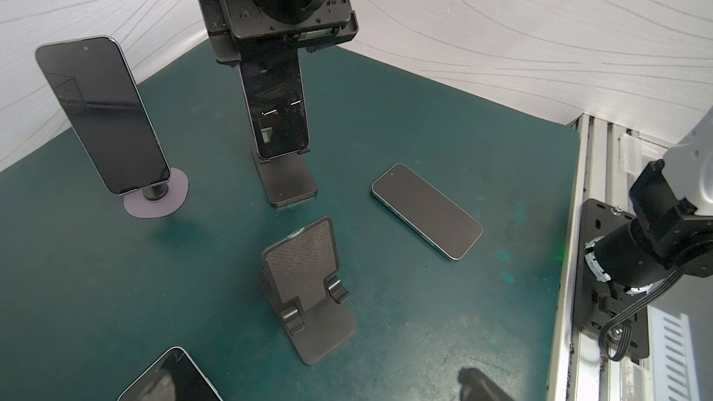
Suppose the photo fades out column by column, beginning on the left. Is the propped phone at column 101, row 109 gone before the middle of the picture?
yes
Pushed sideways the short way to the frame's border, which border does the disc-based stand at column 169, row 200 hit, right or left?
left
